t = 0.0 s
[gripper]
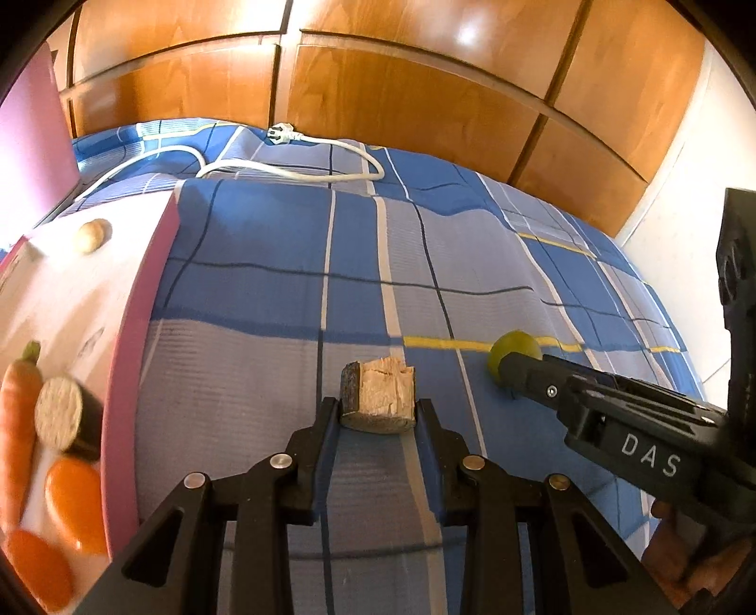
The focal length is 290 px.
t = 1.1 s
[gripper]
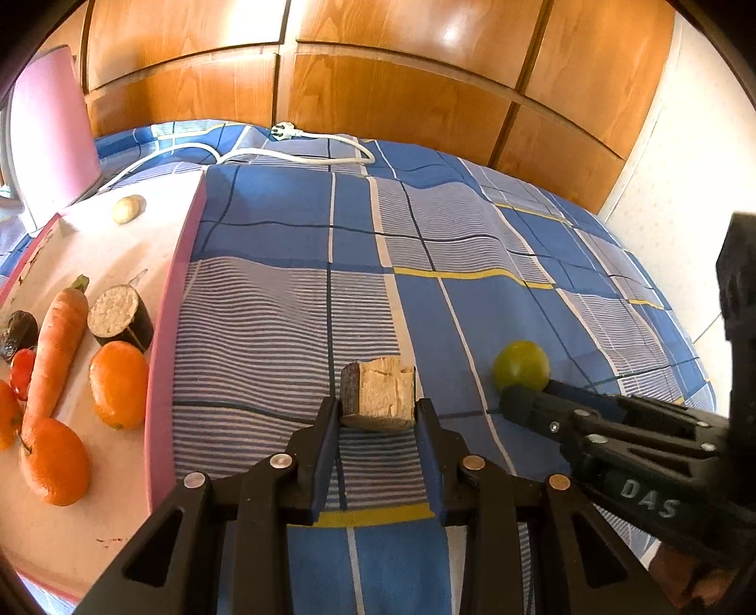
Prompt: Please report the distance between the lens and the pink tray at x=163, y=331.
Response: 10.7 cm

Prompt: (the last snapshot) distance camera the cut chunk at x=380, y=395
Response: 11.1 cm

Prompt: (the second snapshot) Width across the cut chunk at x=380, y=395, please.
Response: 3.0 cm

